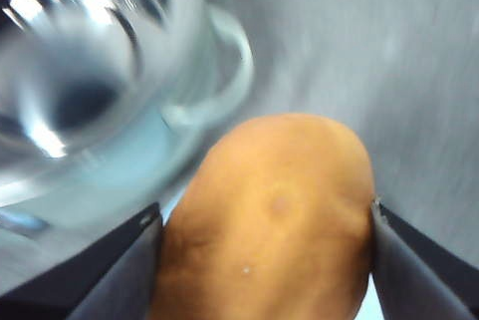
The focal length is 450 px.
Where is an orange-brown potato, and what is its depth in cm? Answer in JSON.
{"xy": [267, 244], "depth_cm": 10.3}
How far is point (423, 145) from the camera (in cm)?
37.8
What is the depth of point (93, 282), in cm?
8.7
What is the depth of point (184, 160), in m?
0.329
